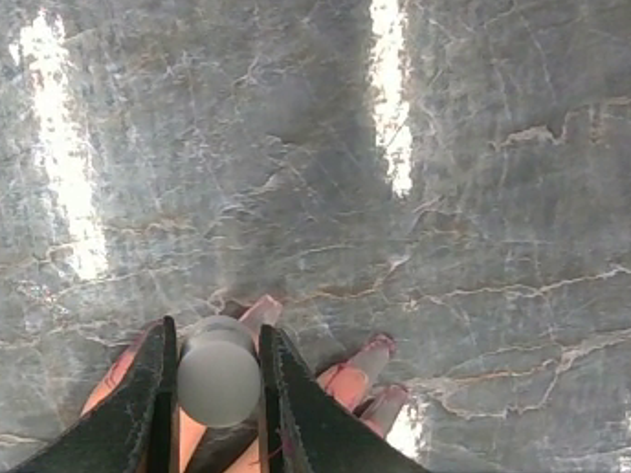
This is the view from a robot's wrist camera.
Q1. Estimate depth: the point at (576, 349). Answer in inches.
A1. 7.8

Q2. Relative to the camera, is the grey round brush cap at pixel (217, 371) nearer than the point at (393, 373)?
A2. yes

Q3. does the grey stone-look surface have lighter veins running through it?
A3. Yes, it does.

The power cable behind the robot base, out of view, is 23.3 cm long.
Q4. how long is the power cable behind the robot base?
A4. The power cable is 23.3 cm long.

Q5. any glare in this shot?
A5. Yes, there are bright white reflections on the surface, most obviously two streaks in the upper part of the frame.

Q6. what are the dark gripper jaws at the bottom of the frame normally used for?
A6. They're used to grip and hold objects.

Q7. Which is the closer of the two, the point at (479, 140) or the point at (464, 400)?
A7. point at (479, 140)

Q8. Would the point at (626, 48) be more than 4 in from the camera in this shot?
A8. yes

